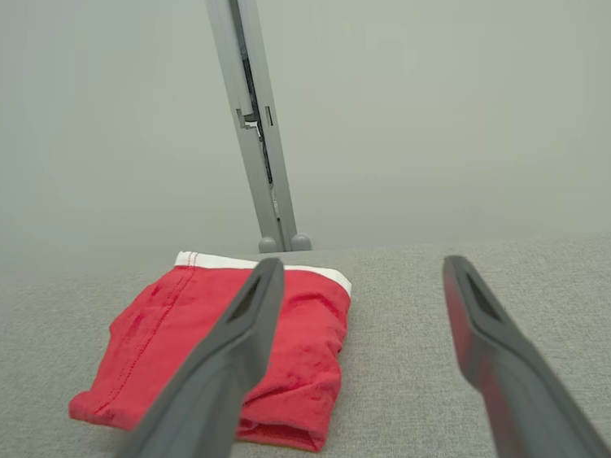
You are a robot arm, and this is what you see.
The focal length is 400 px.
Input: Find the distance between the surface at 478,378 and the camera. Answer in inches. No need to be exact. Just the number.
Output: 3
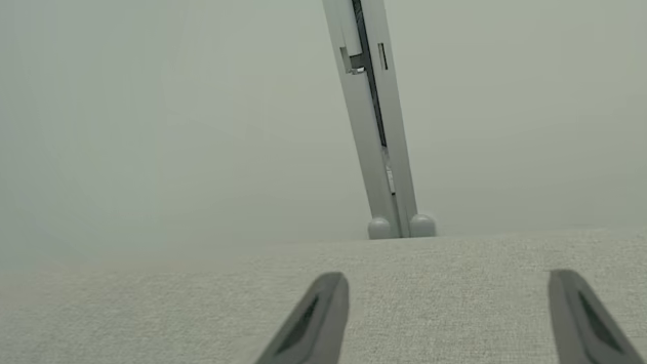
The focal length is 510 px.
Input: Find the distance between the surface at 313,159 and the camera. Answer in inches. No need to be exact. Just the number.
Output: 32
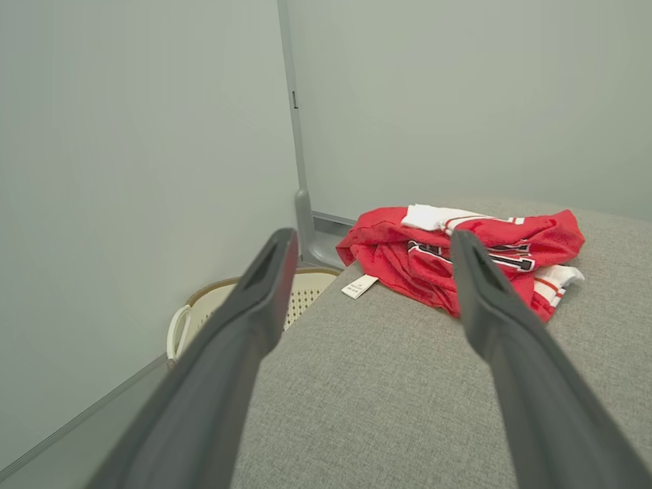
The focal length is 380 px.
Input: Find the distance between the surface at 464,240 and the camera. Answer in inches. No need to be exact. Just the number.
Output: 4
